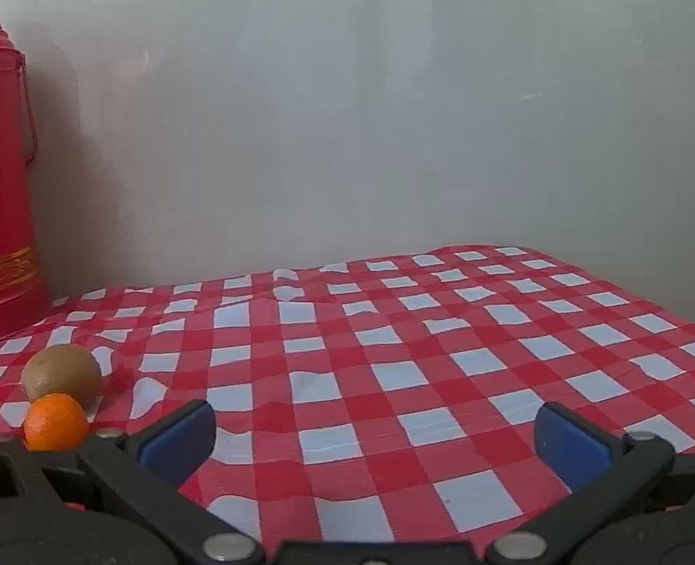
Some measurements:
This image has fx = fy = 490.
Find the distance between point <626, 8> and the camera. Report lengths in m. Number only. 0.571
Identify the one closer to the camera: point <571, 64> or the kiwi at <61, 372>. kiwi at <61, 372>
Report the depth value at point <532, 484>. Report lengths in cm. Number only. 20.3
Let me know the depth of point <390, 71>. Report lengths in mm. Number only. 548
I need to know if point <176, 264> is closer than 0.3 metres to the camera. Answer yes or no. No.
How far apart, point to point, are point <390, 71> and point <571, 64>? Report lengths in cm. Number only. 26.4
